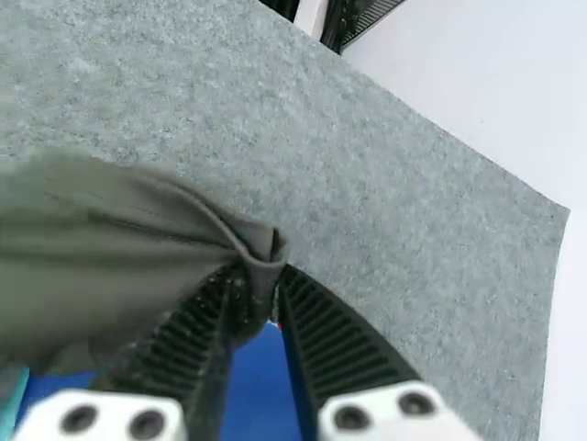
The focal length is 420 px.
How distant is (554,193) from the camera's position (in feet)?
1.53

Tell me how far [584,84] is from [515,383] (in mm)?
347

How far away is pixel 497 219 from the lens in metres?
0.41

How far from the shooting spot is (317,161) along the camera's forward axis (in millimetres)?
318

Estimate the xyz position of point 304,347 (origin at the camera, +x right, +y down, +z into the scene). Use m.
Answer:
(0.004, 0.031, 0.097)

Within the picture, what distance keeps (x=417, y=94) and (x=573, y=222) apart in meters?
0.35

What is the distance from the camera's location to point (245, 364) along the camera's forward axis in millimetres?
264

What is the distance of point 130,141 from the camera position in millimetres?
254

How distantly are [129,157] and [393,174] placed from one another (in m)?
0.21

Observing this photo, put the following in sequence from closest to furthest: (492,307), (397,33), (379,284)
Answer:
(379,284) < (492,307) < (397,33)

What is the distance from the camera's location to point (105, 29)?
25.7cm

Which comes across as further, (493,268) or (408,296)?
(493,268)

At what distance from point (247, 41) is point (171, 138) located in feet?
0.31

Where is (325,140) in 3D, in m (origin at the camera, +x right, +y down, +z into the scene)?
(0.029, -0.058, 0.324)

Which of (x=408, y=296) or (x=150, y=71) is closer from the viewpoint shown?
(x=150, y=71)

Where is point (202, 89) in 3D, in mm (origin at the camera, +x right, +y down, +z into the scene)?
(-58, -84, 281)

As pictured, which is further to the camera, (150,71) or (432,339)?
(432,339)

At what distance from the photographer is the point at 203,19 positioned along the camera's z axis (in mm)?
289

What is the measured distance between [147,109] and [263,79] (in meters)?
0.09

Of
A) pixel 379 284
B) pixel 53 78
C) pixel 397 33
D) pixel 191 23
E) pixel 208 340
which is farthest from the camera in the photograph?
pixel 397 33

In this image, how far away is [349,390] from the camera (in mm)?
84

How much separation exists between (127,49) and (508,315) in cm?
39.3

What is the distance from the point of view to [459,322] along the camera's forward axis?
1.202 feet
